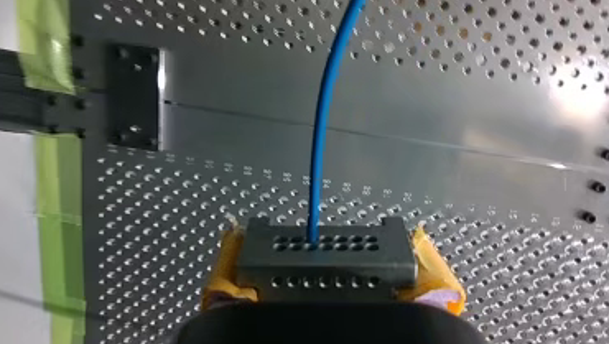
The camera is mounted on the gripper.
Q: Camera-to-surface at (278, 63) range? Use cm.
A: 45.9
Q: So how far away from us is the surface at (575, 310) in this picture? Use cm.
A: 48.7
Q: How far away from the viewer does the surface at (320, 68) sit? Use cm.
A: 45.5
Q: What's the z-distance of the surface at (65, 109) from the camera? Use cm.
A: 50.3
